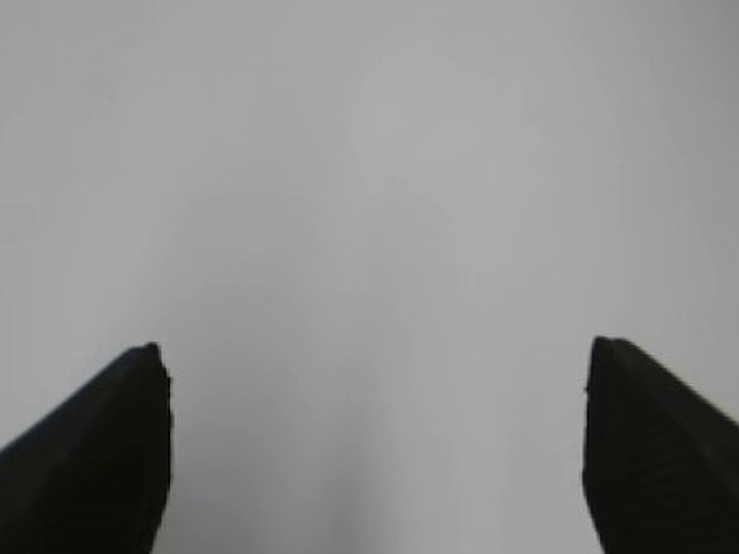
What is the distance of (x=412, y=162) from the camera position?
0.448 m

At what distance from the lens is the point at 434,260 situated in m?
0.414

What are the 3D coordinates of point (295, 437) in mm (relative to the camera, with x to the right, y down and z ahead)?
(-33, 70, 358)

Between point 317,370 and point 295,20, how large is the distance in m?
0.244

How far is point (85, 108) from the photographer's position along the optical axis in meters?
0.450

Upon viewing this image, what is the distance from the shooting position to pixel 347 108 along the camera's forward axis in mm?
466

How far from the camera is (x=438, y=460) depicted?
1.174 ft

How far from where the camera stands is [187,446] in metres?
0.353

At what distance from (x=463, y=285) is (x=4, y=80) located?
0.933 feet

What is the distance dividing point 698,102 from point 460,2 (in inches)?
6.52

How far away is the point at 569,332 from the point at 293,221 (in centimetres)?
15.2

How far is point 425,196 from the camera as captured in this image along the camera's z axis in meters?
0.435

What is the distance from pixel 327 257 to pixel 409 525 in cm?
13.8

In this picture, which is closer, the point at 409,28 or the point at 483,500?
the point at 483,500

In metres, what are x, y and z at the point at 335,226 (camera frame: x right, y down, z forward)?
(-0.018, -0.027, 0.421)

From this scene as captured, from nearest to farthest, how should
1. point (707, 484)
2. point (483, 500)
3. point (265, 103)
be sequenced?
point (707, 484), point (483, 500), point (265, 103)

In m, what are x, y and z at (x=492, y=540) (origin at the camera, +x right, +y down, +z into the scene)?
(0.051, 0.109, 0.342)

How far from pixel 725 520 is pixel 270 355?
0.312 metres

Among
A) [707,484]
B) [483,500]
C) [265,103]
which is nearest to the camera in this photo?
[707,484]

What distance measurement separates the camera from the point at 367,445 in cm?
35.9

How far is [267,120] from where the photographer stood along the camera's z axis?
0.457 meters

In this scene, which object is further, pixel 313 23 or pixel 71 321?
pixel 313 23

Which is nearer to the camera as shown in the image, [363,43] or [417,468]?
[417,468]
